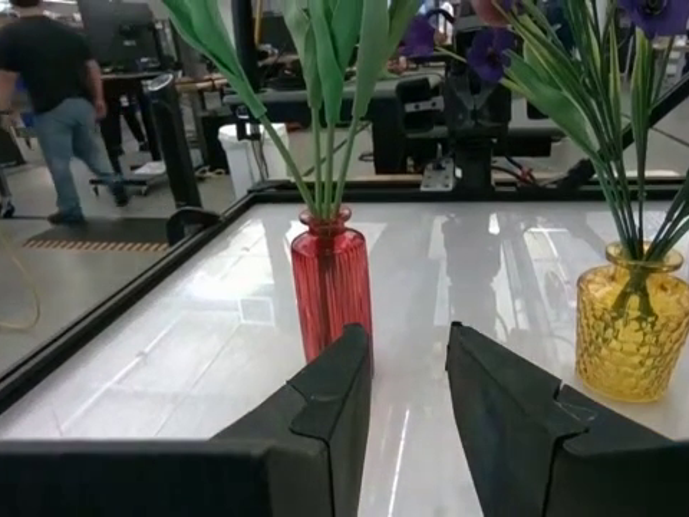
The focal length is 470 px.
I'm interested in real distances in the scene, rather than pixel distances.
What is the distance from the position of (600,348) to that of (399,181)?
0.530 m

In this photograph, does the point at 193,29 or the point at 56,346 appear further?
the point at 56,346

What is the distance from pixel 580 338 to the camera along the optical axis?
34.0 cm

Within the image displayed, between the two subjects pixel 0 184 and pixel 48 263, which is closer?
pixel 48 263

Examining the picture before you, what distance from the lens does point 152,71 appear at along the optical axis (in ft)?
12.172

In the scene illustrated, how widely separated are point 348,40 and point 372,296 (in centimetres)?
27.8

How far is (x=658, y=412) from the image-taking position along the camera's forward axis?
1.018 ft

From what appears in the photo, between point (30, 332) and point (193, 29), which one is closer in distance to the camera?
point (193, 29)

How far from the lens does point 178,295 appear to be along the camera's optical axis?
1.742 feet

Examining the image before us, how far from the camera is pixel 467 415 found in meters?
0.088

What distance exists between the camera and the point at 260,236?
675 millimetres

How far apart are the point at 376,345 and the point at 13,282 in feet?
10.261

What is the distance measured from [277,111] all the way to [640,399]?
3.158 ft

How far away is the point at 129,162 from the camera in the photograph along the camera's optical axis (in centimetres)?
446.0

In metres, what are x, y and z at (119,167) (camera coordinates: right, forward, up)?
(-2.045, 4.345, 0.832)

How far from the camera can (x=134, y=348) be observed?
17.39 inches

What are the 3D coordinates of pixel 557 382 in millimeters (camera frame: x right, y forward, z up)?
(35, 73, -20)
